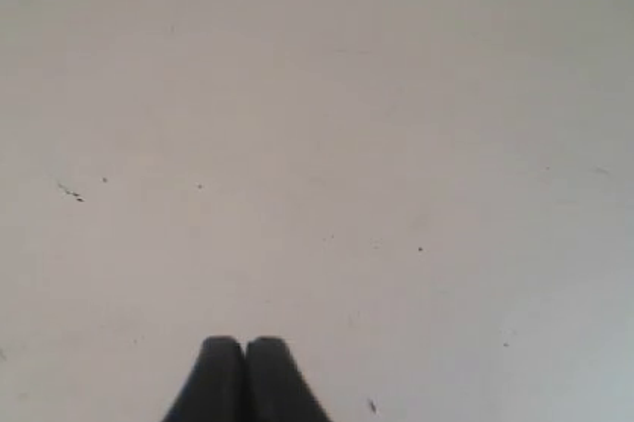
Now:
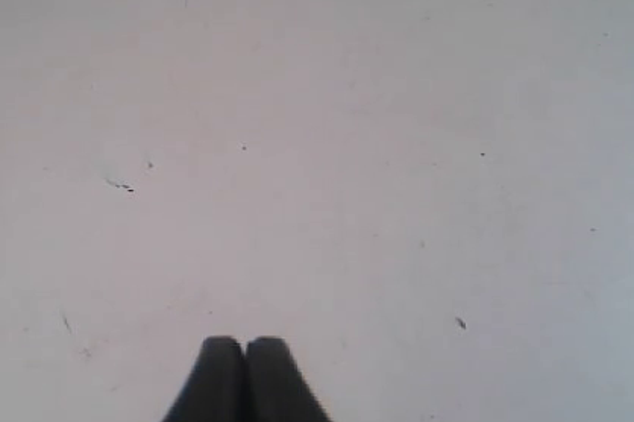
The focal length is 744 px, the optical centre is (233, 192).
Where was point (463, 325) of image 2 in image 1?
[374, 409]
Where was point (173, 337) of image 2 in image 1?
[94, 360]
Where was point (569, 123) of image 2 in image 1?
[501, 238]
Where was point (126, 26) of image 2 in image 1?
[104, 36]
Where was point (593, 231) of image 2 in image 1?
[507, 344]
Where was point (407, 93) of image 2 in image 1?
[361, 172]
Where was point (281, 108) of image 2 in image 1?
[242, 156]
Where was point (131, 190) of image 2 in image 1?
[80, 199]
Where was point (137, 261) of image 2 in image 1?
[72, 274]
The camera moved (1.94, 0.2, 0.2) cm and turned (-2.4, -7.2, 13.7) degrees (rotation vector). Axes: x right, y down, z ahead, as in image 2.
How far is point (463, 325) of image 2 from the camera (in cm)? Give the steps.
Match in image 1: (374, 409)
Lens distortion: small
Without the rotation = (374, 409) rotated by (2.4, 7.2, -13.7) degrees = (517, 331)
Parallax in x = 517 − 463 = 54 px
Pixels from centre = 517 − 233 = 284 px
Depth = (focal length × move right − pixels from centre × move ahead) ÷ parallax = (744 × 1.94 − 284 × 0.2) ÷ 54 = (1443.36 − 56.8) ÷ 54 = 1386.56 ÷ 54 = 25.7 cm
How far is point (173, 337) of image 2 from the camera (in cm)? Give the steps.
Match in image 1: (94, 360)
Lens distortion: small
Without the rotation = (94, 360) rotated by (2.4, 7.2, -13.7) degrees = (228, 342)
Parallax in x = 228 − 173 = 55 px
Pixels from centre = 228 − 233 = -5 px
Depth = (focal length × move right − pixels from centre × move ahead) ÷ parallax = (744 × 1.94 − (-5) × 0.2) ÷ 55 = (1443.36 − (-1)) ÷ 55 = 1444.36 ÷ 55 = 26.3 cm
